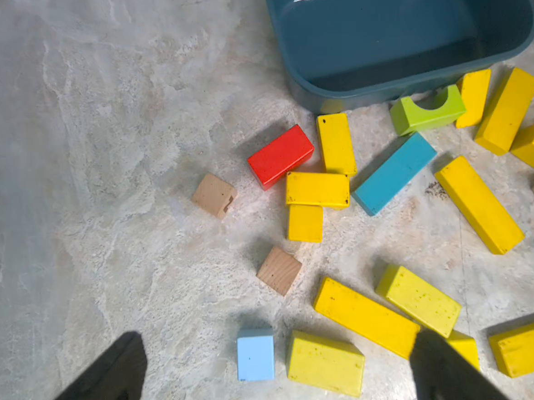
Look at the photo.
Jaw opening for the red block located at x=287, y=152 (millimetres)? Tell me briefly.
I'd put it at 30 millimeters.
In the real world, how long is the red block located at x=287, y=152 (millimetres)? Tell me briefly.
It comes to about 58 millimeters.
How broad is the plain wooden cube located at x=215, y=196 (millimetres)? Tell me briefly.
The plain wooden cube located at x=215, y=196: about 32 millimeters.
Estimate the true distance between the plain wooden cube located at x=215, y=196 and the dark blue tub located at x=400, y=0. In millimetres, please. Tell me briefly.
I get 293 millimeters.
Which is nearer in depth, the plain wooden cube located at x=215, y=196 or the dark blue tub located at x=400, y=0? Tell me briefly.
The plain wooden cube is the nearer one.
